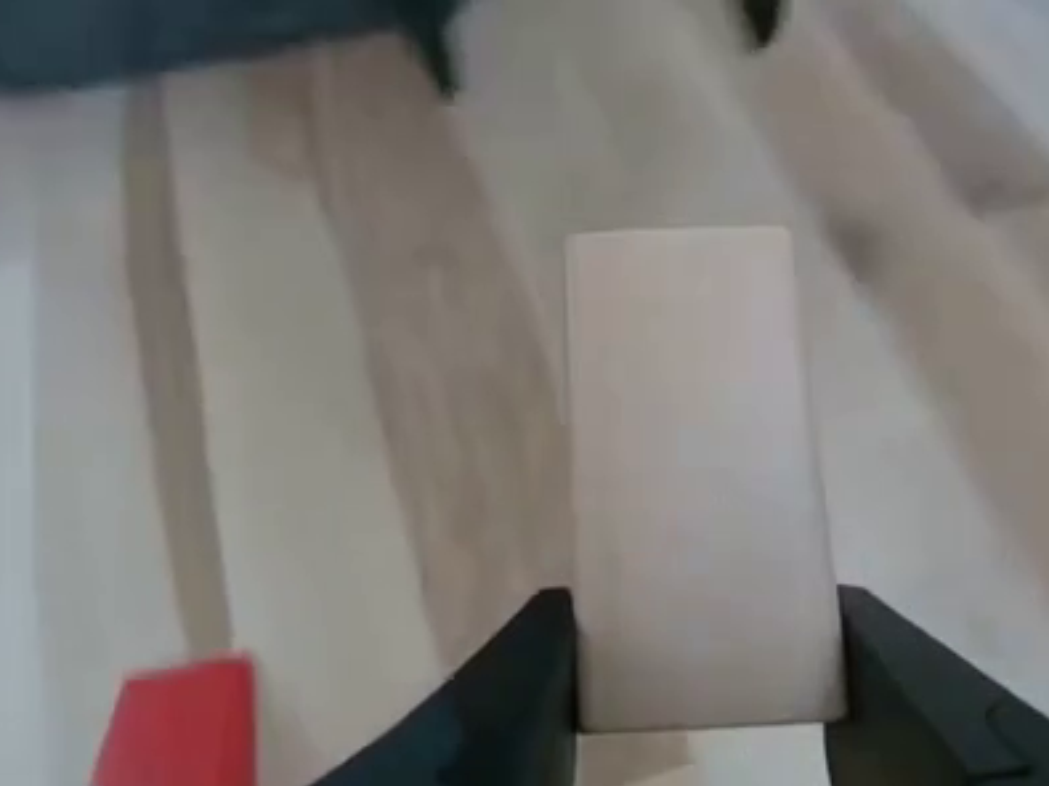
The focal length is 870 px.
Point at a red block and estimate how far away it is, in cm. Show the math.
Pixel: (176, 755)
Opposite edges: (108, 731), (254, 727)
Span in the image = sqrt((254 - 108)**2 + (731 - 727)**2) = 146 px
True span ~ 3.1 cm
Distance from the camera = focal length * true span / span in the image = 870 * 3.1 / 146 = 18.5 cm
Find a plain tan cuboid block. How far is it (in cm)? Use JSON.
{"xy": [707, 614], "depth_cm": 9.2}
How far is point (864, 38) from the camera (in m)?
0.286
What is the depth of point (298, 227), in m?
0.253
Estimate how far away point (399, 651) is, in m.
0.191
